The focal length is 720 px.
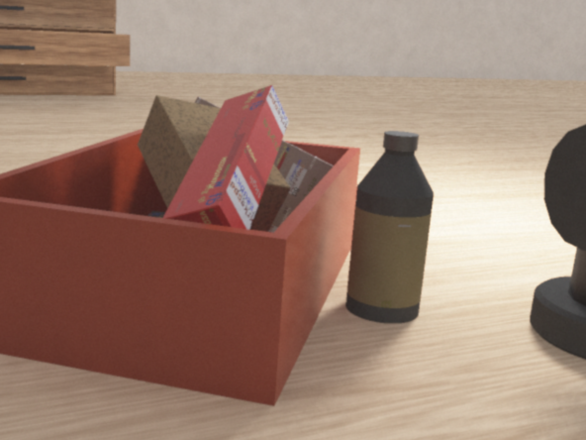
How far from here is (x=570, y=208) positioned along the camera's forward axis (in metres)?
0.62

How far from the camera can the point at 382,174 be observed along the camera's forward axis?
2.067ft

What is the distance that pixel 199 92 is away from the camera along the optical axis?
243.7 centimetres

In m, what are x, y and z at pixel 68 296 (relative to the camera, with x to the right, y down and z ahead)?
(-0.161, 0.055, 0.510)

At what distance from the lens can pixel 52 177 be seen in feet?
2.12

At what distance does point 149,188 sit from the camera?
0.88 m

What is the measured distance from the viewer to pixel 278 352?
48.6cm

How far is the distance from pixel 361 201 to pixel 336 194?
0.122 feet

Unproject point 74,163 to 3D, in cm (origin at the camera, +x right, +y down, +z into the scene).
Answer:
(-20.9, -5.5, 68.4)

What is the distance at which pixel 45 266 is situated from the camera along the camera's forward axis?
1.666 feet

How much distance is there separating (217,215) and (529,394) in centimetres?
26.5

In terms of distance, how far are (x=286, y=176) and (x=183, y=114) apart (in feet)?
0.47

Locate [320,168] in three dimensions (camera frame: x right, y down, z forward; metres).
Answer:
(0.028, -0.053, 0.753)

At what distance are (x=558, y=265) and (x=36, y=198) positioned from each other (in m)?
0.58

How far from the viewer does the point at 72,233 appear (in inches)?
19.54

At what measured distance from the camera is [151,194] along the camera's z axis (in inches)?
34.66
